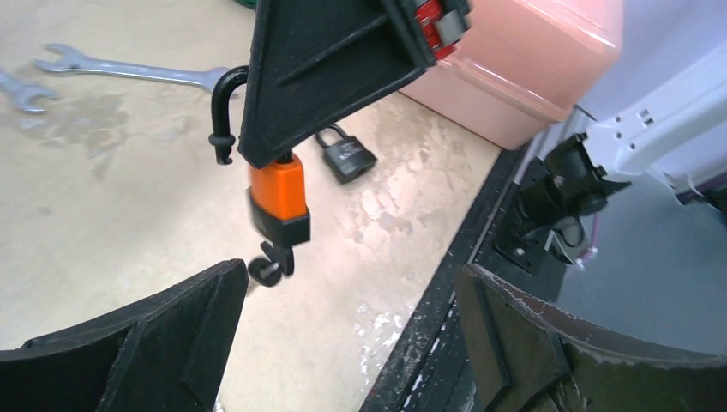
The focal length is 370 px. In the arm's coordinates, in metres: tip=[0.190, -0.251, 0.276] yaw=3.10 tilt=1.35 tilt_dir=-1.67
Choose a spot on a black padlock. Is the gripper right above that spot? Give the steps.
Black padlock: pixel (349, 159)
Where the gripper would land: (289, 354)
Error right in the picture: about 0.049 m
Error up in the picture: about 0.230 m
Picture right, in the arm's axes = (cos(yaw), sin(yaw)) = (cos(3.10), sin(3.10)) = (-0.999, 0.042)
Picture up, in the arm's axes = (-sin(yaw), cos(yaw)) = (-0.042, -0.999)
Move = error right * picture right + error up * picture up = 0.049 * (-0.999, 0.042) + 0.230 * (-0.042, -0.999) = (-0.059, -0.228) m
New position = tip + move = (0.190, -0.251) + (-0.059, -0.228) = (0.131, -0.479) m
Length of the move = sqrt((-0.059)^2 + (-0.228)^2) = 0.236 m
Lined up (within 0.02 m)? 0.236 >= 0.02, so no
